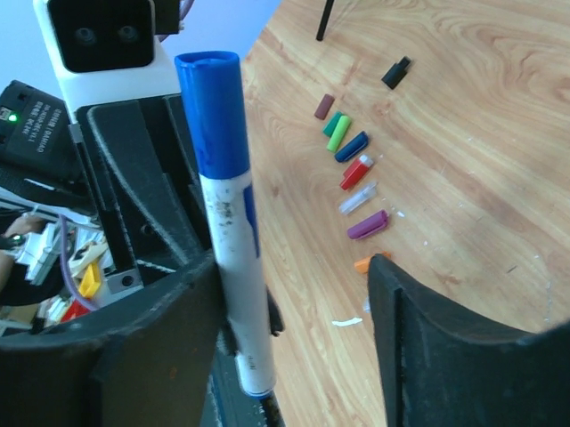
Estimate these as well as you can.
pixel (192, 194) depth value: 17.8 centimeters
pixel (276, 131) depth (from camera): 54.2 centimeters
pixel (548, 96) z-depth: 26.2 centimeters
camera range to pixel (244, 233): 11.8 centimeters
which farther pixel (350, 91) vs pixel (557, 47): pixel (350, 91)
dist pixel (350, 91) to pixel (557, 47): 21.6 centimeters
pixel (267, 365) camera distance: 15.3 centimeters
